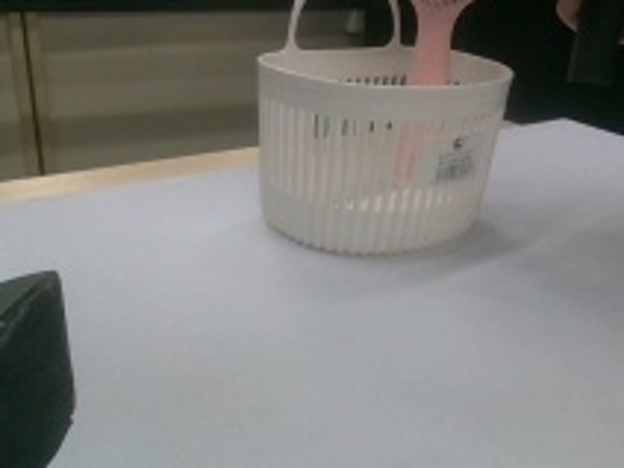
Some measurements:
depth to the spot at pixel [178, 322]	0.299 m
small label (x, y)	[454, 157]
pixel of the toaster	not visible
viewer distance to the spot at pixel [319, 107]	0.337 m
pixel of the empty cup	empty cup not found
